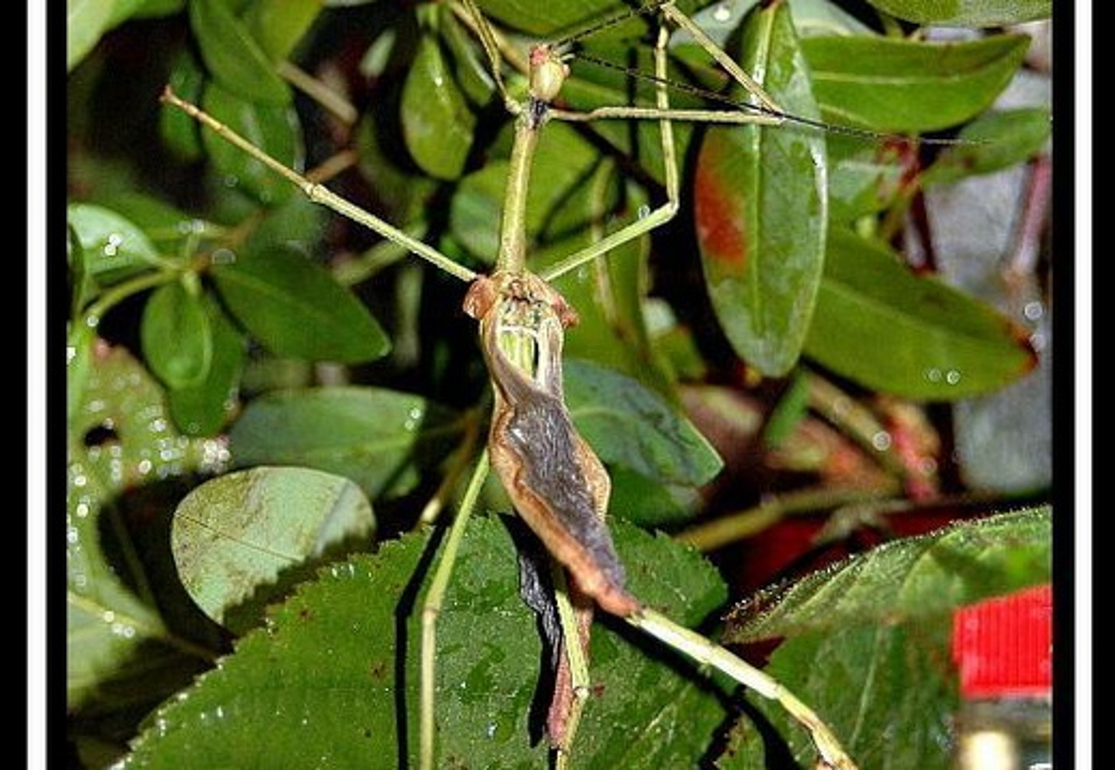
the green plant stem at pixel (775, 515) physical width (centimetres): 0.3
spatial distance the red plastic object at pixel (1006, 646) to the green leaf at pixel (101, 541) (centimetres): 11.5
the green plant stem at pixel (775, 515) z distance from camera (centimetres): 28.0
